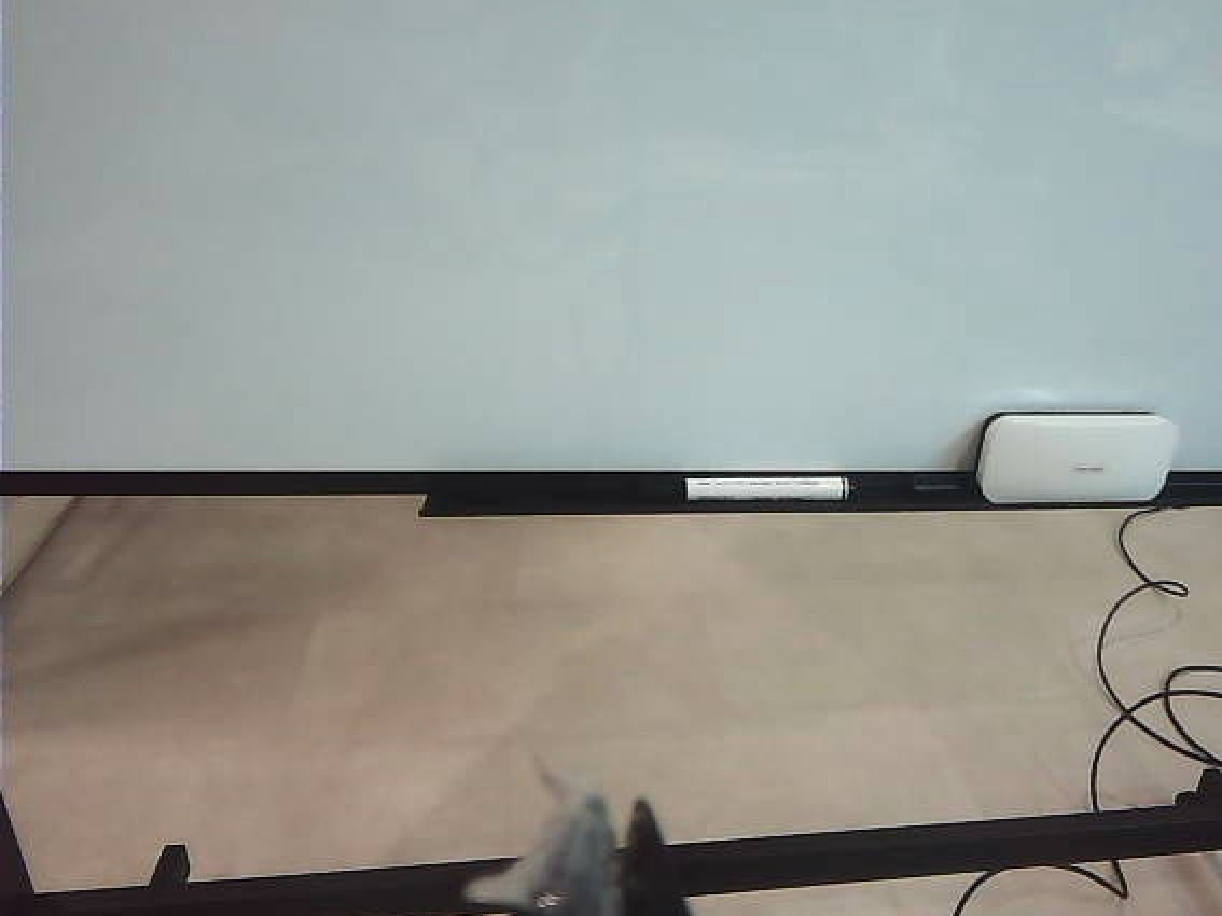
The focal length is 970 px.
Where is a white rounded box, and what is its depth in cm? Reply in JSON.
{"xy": [1078, 458], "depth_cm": 64.1}
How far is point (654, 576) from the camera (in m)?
1.742
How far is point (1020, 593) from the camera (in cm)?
175.5
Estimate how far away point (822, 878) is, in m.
0.816
